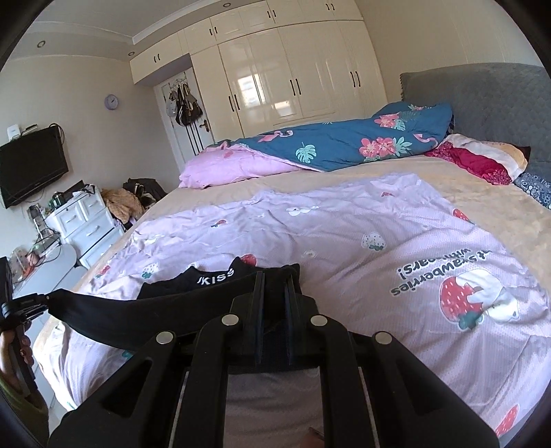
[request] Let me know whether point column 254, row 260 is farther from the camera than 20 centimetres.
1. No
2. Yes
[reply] 2. Yes
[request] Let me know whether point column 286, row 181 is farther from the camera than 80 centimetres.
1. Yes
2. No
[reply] 1. Yes
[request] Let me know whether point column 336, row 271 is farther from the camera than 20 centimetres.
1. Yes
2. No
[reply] 1. Yes
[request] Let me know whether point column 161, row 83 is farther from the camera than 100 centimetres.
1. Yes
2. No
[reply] 1. Yes
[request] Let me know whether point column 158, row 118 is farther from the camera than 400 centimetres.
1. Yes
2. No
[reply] 2. No
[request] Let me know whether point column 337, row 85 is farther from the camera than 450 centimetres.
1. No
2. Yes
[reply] 1. No
